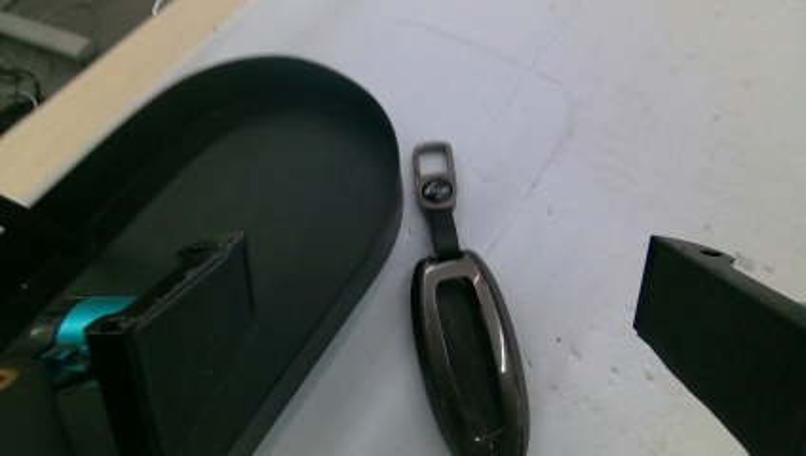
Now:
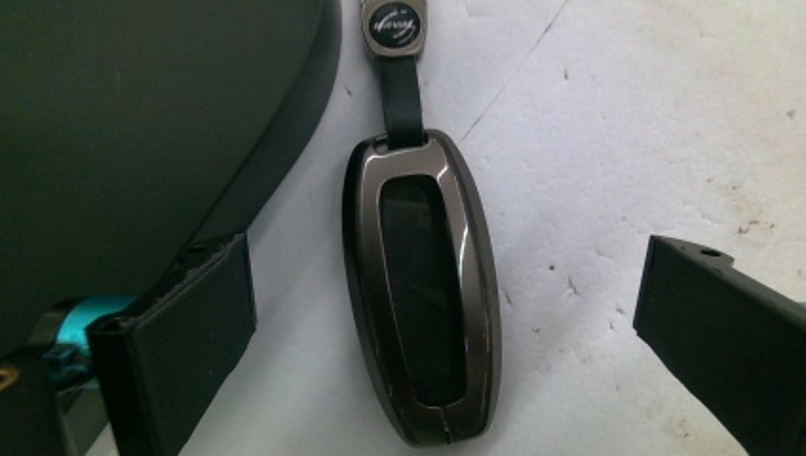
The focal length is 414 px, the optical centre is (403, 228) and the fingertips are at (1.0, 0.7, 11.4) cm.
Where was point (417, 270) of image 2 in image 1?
[463, 341]
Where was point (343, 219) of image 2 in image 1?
[411, 309]
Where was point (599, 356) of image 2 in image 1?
[605, 405]
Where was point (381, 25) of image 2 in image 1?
[428, 191]
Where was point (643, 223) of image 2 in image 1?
[619, 305]
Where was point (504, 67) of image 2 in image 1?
[508, 210]
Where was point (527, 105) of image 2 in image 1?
[526, 232]
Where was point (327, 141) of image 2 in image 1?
[397, 262]
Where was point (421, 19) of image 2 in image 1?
[452, 186]
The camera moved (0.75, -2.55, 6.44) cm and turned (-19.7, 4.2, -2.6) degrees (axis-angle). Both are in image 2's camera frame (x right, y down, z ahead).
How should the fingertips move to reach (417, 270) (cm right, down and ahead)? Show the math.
Match in image 1: (463, 341)
Lens distortion: small
Corrected for the turn = (463, 341) rotated by (19.7, -4.2, 2.6) degrees = (429, 197)
Disparity in y = 197 - 270 = -73 px
Pixels from centre = 197 - 228 = -31 px
Depth = (focal length * move down - pixels from centre * move ahead) / disparity = (414 * (-2.55) - (-31) * 6.44) / (-73) = (-1055.7 - (-199.64)) / (-73) = -856.06 / (-73) = 11.7 cm
Right of the camera = (x - centre x) * depth / focal length = (417 - 403) * 11.7 / 414 = 0.4 cm
Down from the camera = (y - centre y) * depth / focal length = (270 - 228) * 11.7 / 414 = 1.2 cm
Offset = (right, down, depth) - fingertips = (0.4, 1.2, 11.7) - (1.0, 0.7, 11.4) = (-0.6, 0.5, 0.3) cm
Would closing now pinch that exact spot? yes
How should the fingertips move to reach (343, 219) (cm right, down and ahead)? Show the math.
Match in image 1: (411, 309)
Lens distortion: small
Corrected for the turn = (411, 309) rotated by (19.7, -4.2, 2.6) degrees = (380, 165)
Disparity in y = 165 - 219 = -54 px
Pixels from centre = 165 - 228 = -63 px
Depth = (focal length * move down - pixels from centre * move ahead) / disparity = (414 * (-2.55) - (-63) * 6.44) / (-54) = (-1055.7 - (-405.72)) / (-54) = -649.98 / (-54) = 12.0 cm
Right of the camera = (x - centre x) * depth / focal length = (343 - 403) * 12.0 / 414 = -1.7 cm
Down from the camera = (y - centre y) * depth / focal length = (219 - 228) * 12.0 / 414 = -0.3 cm
Offset = (right, down, depth) - fingertips = (-1.7, -0.3, 12.0) - (1.0, 0.7, 11.4) = (-2.7, -1.0, 0.6) cm
Would closing now pinch that exact spot? maybe
